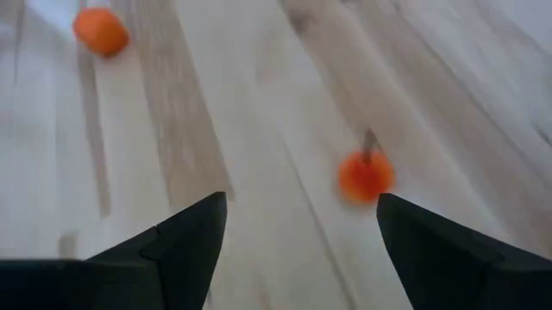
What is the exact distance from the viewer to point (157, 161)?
0.205 meters

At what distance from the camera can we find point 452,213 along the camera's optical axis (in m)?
0.153

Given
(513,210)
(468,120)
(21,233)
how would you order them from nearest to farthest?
(513,210)
(468,120)
(21,233)

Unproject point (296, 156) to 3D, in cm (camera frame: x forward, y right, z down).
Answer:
(18.4, 1.3, 0.0)

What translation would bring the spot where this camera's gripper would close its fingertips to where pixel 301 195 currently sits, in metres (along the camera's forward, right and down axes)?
(0.065, 0.005, 0.006)

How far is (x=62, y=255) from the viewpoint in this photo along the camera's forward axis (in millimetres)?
193

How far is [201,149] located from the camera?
201 mm

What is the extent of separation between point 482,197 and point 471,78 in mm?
78

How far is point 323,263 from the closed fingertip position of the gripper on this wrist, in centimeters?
6.5

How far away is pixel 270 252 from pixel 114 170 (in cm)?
13.4

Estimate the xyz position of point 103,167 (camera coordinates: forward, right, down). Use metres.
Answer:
(0.213, -0.132, 0.008)

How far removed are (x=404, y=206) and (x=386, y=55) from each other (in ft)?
0.466

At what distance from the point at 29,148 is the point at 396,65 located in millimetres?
300

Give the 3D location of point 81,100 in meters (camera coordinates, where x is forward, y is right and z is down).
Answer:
(0.244, -0.171, -0.050)

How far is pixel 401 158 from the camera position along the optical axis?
169mm

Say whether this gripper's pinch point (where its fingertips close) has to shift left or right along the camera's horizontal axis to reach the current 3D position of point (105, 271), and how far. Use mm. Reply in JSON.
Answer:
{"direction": "left", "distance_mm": 37}

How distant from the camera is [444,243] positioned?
70mm

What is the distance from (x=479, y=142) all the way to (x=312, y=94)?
106mm

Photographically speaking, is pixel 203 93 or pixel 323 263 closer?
pixel 323 263

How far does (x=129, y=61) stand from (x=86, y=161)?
96 mm

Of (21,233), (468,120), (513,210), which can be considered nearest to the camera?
(513,210)

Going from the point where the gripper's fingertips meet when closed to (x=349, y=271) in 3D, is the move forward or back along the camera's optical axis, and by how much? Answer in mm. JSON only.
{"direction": "forward", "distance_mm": 44}

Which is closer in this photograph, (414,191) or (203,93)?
(414,191)

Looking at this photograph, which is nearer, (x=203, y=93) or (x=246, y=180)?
(x=246, y=180)

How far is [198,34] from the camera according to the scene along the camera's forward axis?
0.243 metres

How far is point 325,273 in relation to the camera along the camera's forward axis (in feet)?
0.510

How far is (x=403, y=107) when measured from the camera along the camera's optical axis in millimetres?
181
